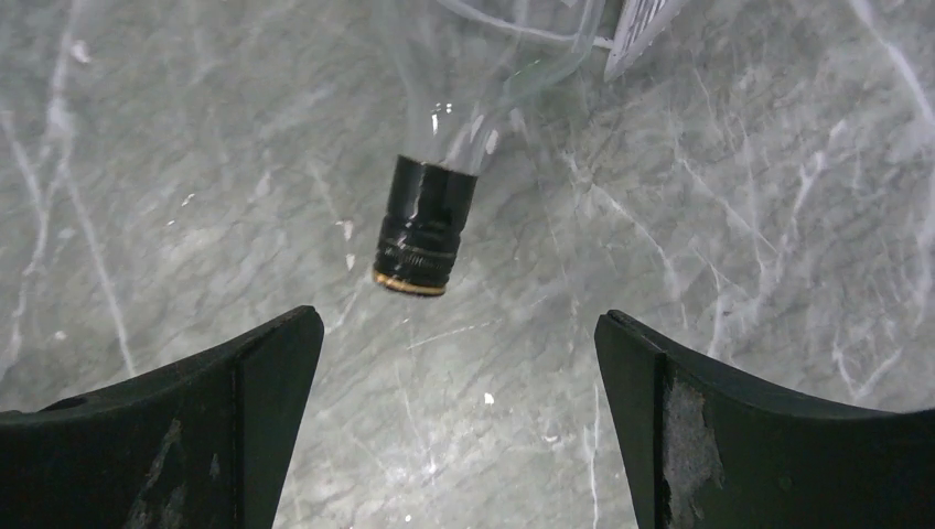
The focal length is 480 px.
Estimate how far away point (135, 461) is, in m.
0.07
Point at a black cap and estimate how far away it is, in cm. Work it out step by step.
Position in the image: (433, 190)
Opposite edges: (406, 292), (438, 166)
Span in pixels = sqrt((438 - 406)**2 + (292 - 166)**2) = 130 px
True span ~ 4.4 cm
Depth = focal length * true span / span in pixels = 480 * 4.4 / 130 = 16.2 cm
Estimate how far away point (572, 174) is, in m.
0.21
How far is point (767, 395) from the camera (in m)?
0.08
